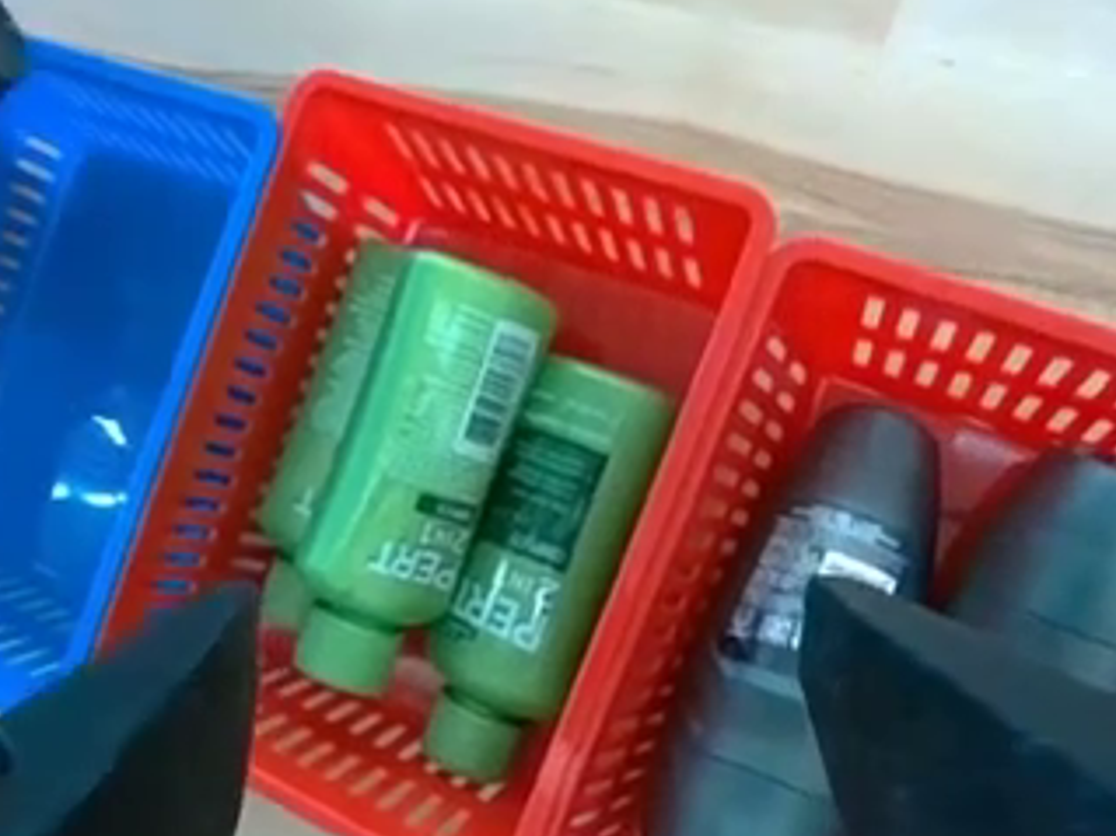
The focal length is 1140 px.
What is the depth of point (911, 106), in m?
0.271
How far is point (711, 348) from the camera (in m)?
0.221
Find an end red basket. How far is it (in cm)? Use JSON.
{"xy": [851, 327], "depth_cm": 23.9}
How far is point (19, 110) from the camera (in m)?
0.319
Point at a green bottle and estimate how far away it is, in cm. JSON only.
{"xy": [509, 641], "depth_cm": 25.8}
